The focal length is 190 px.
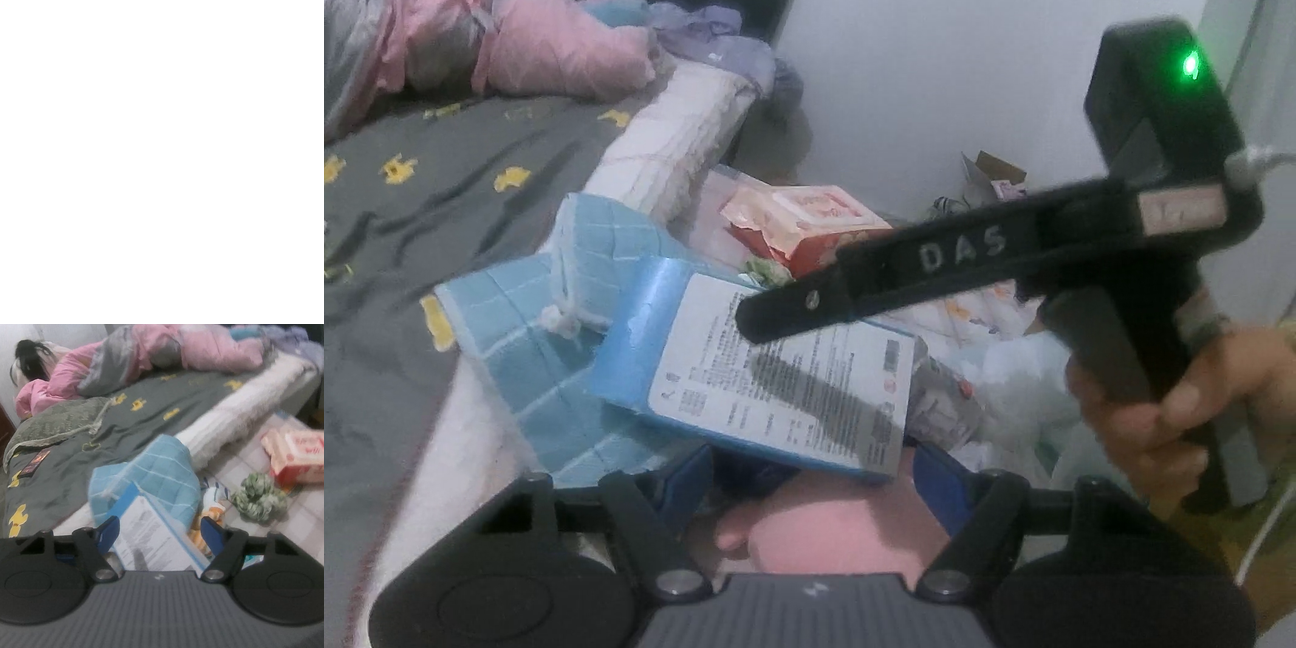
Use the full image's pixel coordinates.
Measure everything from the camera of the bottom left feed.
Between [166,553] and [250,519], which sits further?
[250,519]

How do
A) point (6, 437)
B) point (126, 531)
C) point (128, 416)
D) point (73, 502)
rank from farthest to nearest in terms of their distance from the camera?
point (6, 437) > point (128, 416) > point (73, 502) > point (126, 531)

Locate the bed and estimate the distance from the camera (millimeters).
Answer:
(85,444), 455 millimeters

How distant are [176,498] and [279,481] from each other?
0.677 feet

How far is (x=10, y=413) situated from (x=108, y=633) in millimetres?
2762

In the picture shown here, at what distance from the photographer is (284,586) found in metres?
0.046

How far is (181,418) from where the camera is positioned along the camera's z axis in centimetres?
40.8

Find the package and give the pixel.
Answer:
[149,533]

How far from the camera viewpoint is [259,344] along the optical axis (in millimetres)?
653

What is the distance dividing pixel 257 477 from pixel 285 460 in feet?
0.207

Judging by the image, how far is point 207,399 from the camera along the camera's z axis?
0.445 meters

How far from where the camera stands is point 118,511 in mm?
211

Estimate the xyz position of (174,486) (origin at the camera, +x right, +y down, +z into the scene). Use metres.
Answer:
(0.017, 0.000, 0.241)

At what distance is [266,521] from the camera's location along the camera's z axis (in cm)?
27.0

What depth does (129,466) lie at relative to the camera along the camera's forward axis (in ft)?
0.876

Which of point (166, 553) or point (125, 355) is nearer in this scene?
point (166, 553)

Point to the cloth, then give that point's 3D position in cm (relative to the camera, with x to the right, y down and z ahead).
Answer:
(157, 471), at (-0.7, -2.0, 25.8)

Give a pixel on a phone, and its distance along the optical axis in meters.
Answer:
[35,463], 0.456 meters

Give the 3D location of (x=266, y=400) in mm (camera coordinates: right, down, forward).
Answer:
(289, -231, 414)

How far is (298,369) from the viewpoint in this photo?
0.538 metres

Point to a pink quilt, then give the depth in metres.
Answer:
(157,349), 0.687 metres

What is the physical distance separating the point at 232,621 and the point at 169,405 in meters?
0.537
